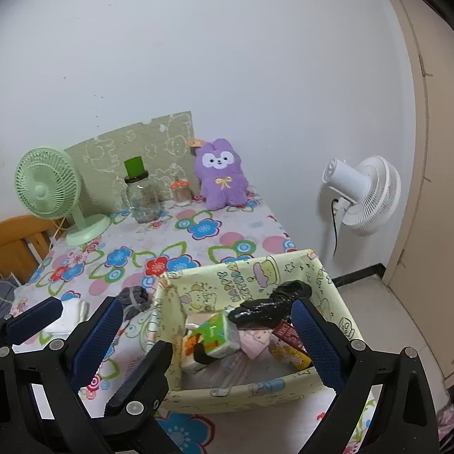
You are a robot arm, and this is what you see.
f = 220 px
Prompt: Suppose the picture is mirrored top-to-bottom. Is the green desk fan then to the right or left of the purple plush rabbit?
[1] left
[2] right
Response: 1

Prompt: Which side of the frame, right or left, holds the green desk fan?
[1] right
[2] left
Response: 2

